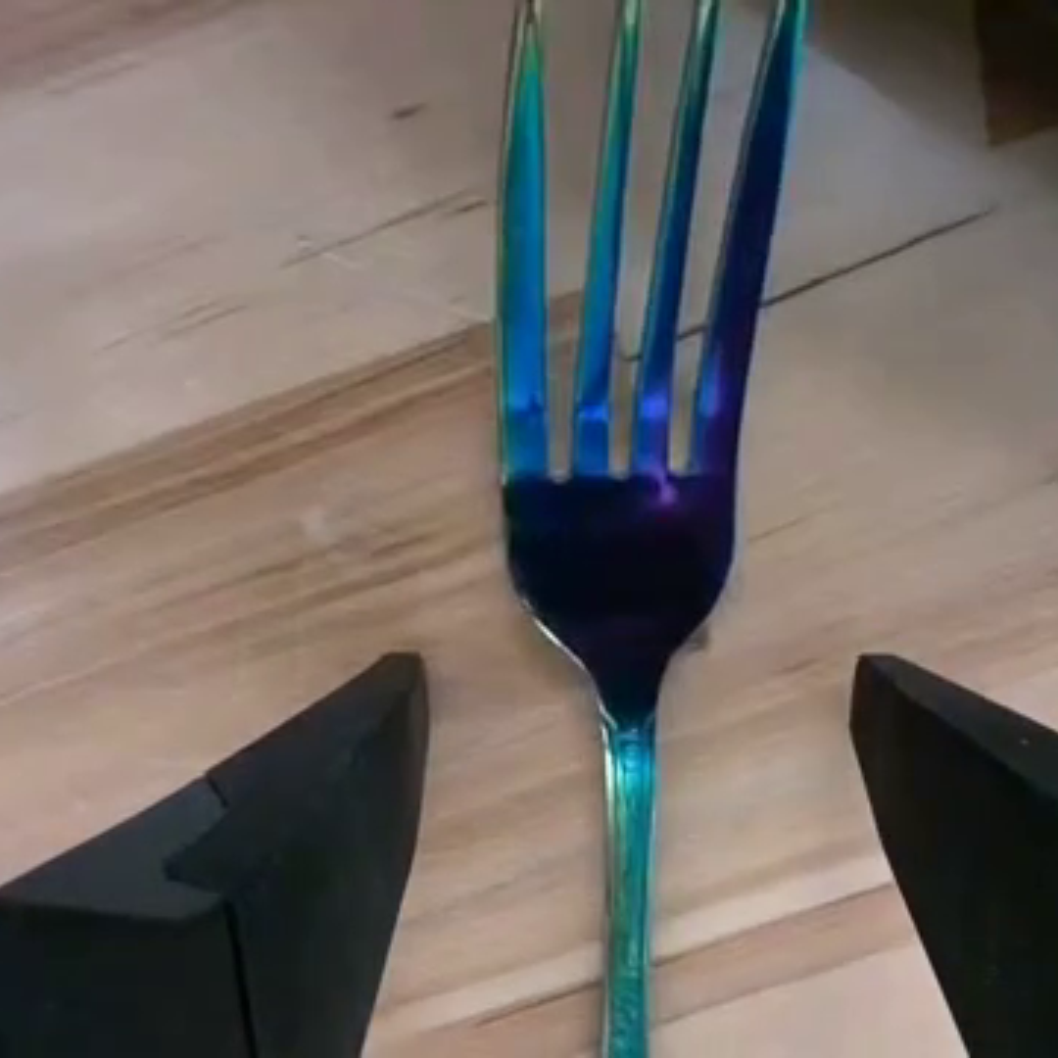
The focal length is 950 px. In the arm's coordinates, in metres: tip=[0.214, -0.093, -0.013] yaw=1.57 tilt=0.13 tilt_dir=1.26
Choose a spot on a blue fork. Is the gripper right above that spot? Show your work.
Blue fork: at (624, 551)
Where the gripper would land: (654, 701)
Gap right in the picture: about -0.005 m
Gap up in the picture: about 0.022 m
Picture right, in the arm's axes = (cos(yaw), sin(yaw)) = (cos(1.57), sin(1.57)) = (0.001, 1.000)
Picture up, in the arm's axes = (-sin(yaw), cos(yaw)) = (-1.000, 0.001)
Move = gap right * picture right + gap up * picture up = -0.005 * (0.001, 1.000) + 0.022 * (-1.000, 0.001) = (-0.022, -0.005) m
Target = tip + move = (0.214, -0.093) + (-0.022, -0.005) = (0.192, -0.098) m
Distance to move = sqrt((-0.022)^2 + (-0.005)^2) = 0.023 m
Lined up (within 0.02 m)? 0.023 >= 0.02, so no
